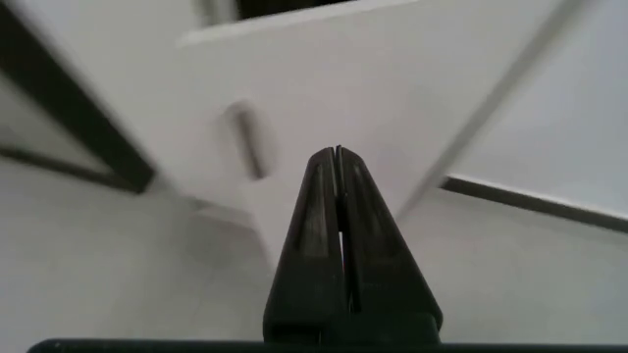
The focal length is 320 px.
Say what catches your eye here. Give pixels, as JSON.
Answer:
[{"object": "door handle", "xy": [243, 137]}]

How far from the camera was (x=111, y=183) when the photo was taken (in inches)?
40.34

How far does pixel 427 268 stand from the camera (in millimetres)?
848

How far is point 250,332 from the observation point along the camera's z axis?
83.4cm

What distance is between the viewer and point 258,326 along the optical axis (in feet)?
2.76
